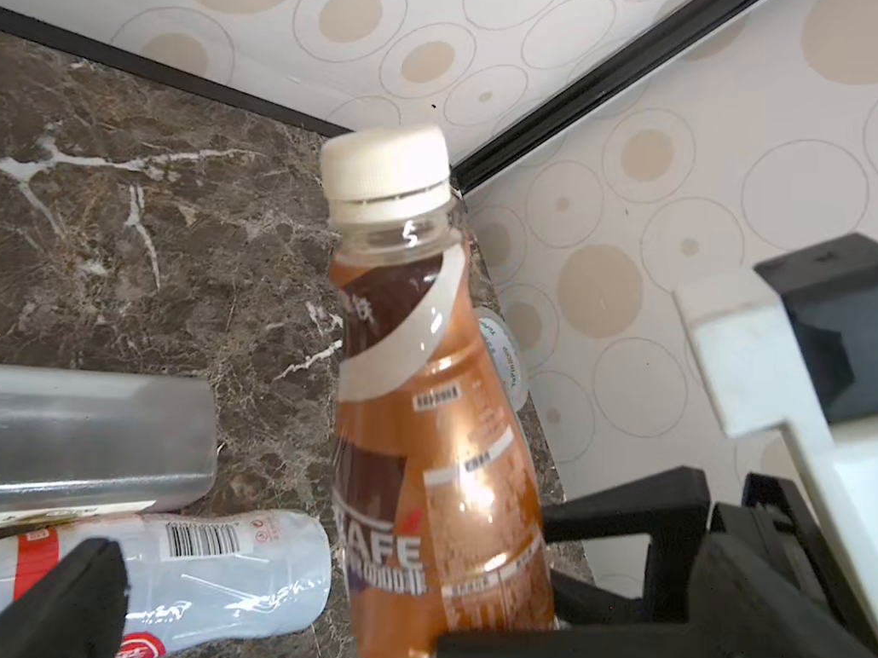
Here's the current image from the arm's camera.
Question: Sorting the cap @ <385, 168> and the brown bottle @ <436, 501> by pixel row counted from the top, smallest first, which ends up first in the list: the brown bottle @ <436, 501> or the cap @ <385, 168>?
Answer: the cap

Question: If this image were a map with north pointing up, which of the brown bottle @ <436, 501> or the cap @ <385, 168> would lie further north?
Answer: the cap

